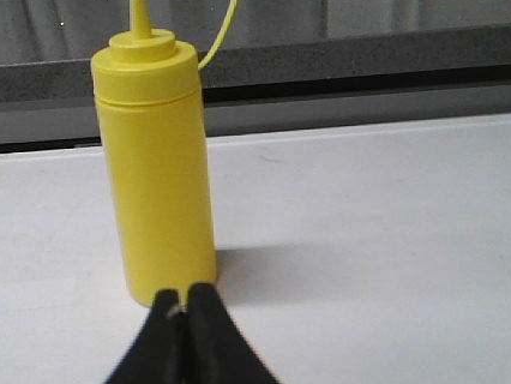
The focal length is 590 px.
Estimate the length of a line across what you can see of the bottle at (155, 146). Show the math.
Real size ≈ 18.0 cm
Edges: (142, 303), (165, 30)
Size in the image = sqrt((165 - 142)^2 + (303 - 30)^2) = 274 px
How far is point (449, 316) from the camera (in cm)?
36.9
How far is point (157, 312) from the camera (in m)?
0.100
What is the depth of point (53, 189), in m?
0.562
